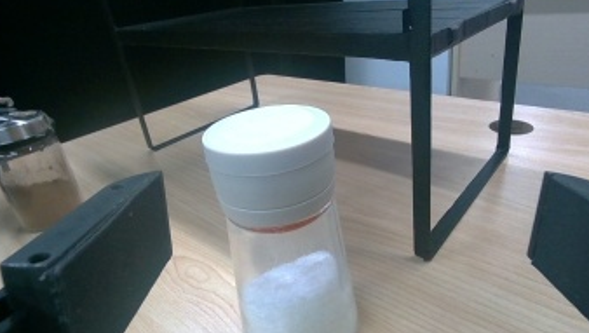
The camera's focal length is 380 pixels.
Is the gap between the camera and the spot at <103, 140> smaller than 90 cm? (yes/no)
Yes.
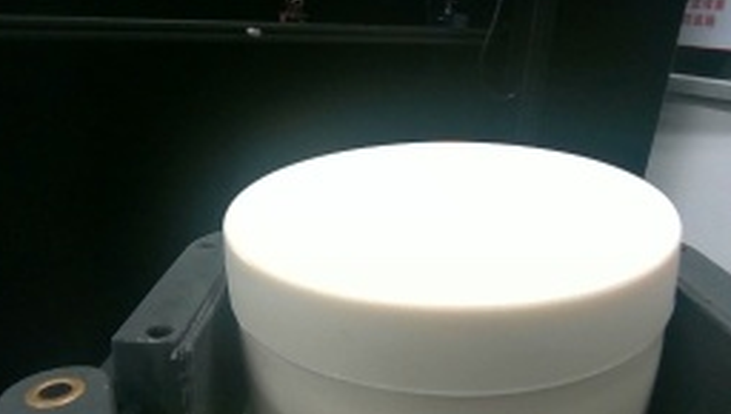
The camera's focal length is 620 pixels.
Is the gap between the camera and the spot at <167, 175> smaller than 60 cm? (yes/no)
No.
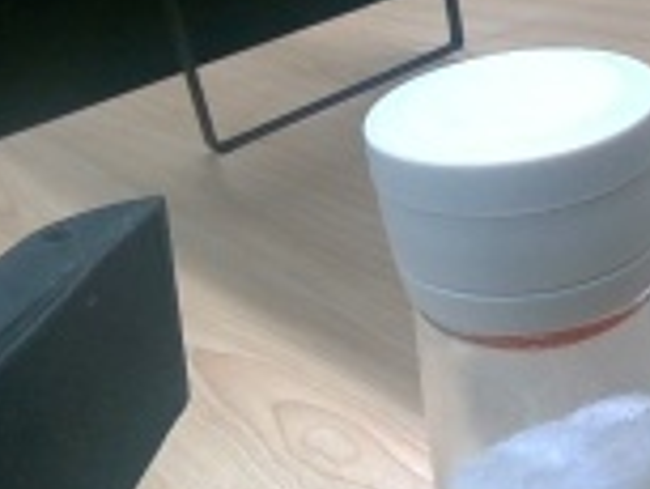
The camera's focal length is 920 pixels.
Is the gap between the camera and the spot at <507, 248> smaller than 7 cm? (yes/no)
No.
